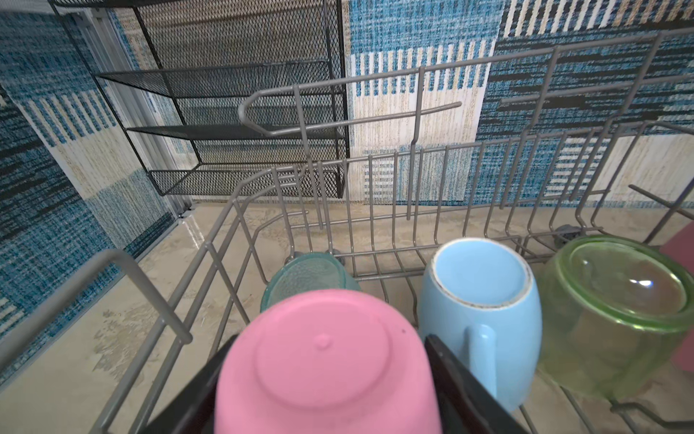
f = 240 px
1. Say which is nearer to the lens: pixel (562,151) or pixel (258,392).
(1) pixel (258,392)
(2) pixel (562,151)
(1) pixel (258,392)
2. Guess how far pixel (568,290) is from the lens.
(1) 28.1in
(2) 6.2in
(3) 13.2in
(2) 6.2in
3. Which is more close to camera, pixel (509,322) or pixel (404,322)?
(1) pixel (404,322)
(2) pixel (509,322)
(1) pixel (404,322)
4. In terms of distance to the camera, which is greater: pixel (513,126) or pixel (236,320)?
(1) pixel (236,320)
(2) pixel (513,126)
(2) pixel (513,126)
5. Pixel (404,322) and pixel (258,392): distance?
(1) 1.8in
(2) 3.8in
(1) 1.8in
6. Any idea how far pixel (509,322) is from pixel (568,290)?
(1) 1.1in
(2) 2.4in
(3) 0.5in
(2) 2.4in
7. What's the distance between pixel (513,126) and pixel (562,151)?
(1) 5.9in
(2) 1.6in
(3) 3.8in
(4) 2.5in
(3) 3.8in
